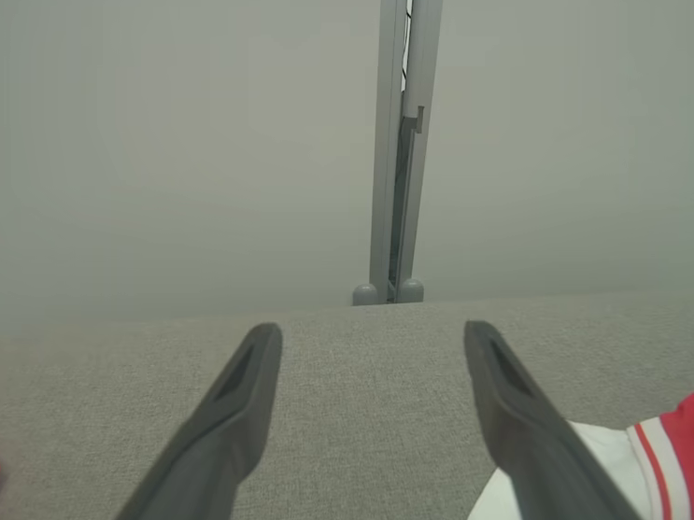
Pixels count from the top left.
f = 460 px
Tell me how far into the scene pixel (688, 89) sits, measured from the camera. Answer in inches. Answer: 24.5
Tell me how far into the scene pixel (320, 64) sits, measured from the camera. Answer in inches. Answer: 22.6
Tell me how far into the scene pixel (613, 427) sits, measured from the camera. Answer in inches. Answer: 10.9
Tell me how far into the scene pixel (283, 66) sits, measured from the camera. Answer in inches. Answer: 22.5
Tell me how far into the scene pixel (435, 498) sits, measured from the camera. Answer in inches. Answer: 9.2
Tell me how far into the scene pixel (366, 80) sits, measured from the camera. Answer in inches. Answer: 23.1
